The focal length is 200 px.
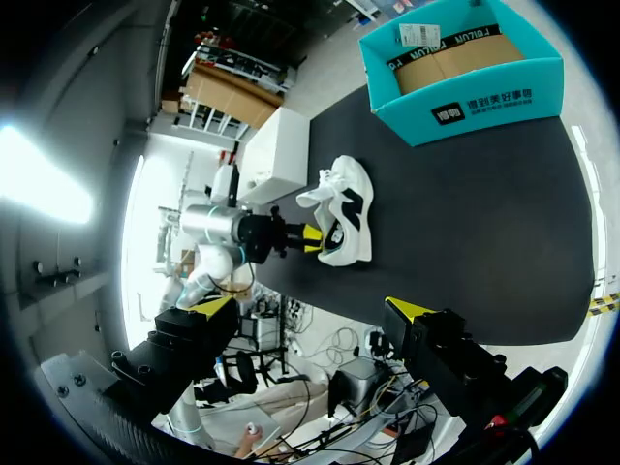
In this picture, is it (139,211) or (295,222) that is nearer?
(295,222)

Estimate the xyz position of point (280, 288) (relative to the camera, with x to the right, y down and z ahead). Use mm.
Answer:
(-124, 237, 787)

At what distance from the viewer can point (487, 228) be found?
0.263 m

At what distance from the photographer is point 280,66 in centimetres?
285.6

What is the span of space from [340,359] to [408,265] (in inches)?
55.78

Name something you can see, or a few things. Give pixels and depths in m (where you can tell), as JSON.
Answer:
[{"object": "shoe", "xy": [345, 218], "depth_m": 0.447}, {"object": "shoebox", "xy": [466, 77]}]

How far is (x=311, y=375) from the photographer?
1.618 metres

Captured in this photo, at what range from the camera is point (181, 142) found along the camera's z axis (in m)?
4.270

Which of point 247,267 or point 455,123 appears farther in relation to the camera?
point 247,267

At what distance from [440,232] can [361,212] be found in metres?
0.194

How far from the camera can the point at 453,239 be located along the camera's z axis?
12.51 inches

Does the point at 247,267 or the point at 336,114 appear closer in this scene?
the point at 336,114

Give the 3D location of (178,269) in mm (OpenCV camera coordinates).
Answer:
(-2772, 860, 3574)

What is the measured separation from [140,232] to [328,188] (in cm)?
509.6

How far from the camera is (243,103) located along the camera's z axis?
2.988m

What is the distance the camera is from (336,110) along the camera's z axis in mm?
644

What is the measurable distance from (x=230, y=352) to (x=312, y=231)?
2.629m

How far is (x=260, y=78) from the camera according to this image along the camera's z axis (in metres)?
2.749
